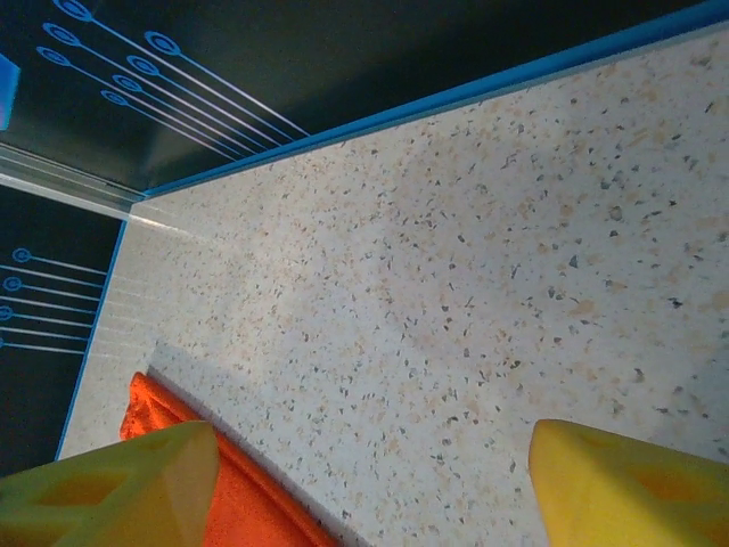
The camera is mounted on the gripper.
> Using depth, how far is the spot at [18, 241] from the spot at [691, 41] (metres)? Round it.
0.67 m
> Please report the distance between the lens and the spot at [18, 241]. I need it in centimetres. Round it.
55 cm
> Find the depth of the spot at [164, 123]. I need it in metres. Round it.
0.33 m
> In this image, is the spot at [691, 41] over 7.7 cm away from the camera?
yes
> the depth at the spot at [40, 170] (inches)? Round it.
21 in
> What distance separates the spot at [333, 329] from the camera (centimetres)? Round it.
20 cm
